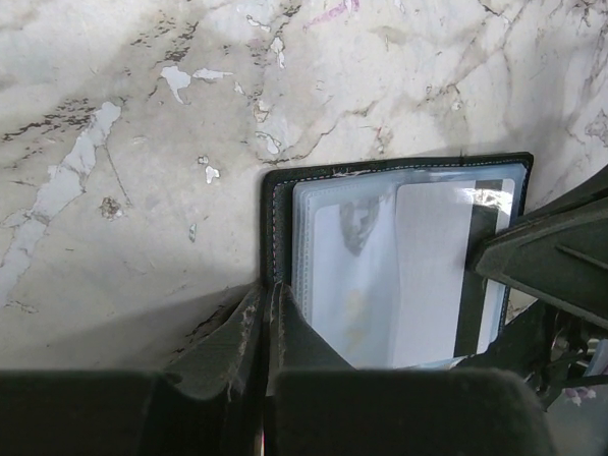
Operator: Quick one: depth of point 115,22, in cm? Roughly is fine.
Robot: Somewhere near 10 centimeters.
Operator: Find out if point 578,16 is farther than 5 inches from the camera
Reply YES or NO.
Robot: YES
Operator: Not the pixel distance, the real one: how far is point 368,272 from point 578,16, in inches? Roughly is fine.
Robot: About 8 inches apart.
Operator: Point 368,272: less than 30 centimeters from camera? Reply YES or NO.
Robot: YES
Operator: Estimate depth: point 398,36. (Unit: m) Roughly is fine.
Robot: 0.17 meters from the camera.
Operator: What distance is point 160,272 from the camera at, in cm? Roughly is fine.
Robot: Point 160,272 sits about 13 centimeters away.
